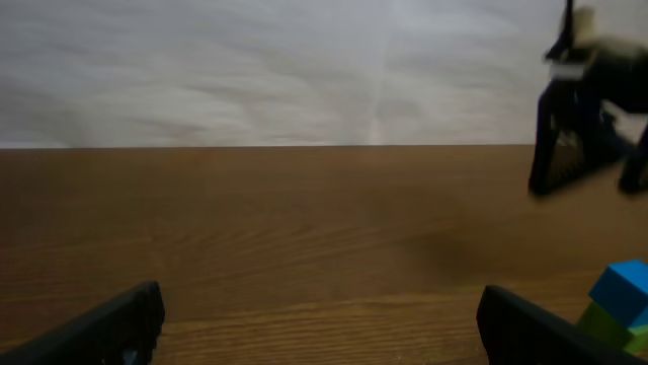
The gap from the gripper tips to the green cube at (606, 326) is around 25 cm.
